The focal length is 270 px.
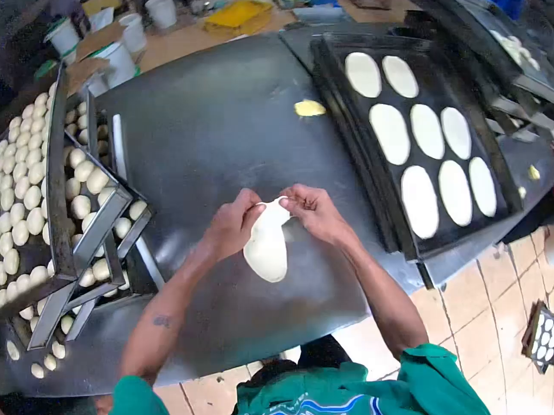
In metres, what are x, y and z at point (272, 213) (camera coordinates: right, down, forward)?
(-0.011, 0.013, 0.586)

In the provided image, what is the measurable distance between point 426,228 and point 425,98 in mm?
378

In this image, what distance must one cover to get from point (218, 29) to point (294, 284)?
2.282 m

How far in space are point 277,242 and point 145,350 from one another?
345 mm

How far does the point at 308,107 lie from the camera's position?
2.285 ft

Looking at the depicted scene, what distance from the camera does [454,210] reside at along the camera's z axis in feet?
1.699

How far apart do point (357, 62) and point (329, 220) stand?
1.578 feet

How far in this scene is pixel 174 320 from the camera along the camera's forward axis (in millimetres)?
344

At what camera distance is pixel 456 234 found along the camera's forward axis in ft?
1.690

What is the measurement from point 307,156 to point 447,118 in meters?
0.422

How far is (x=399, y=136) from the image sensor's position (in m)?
0.558

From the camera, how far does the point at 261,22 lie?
193.6cm

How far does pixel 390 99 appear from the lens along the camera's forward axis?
59.9 cm

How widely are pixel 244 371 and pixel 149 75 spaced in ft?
4.749

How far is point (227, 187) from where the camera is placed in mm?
633

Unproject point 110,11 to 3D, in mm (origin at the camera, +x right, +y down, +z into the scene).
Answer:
(-1561, -1910, 1602)

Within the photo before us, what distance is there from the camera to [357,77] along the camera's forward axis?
0.604 metres

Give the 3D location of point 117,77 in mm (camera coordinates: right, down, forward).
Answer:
(-907, -769, 1184)
